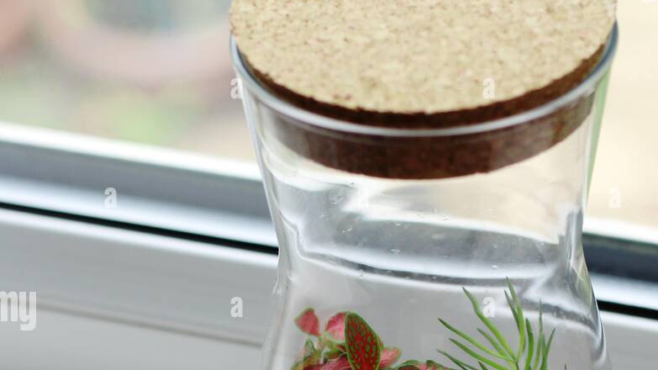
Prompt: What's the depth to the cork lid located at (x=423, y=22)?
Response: 41.0 centimeters

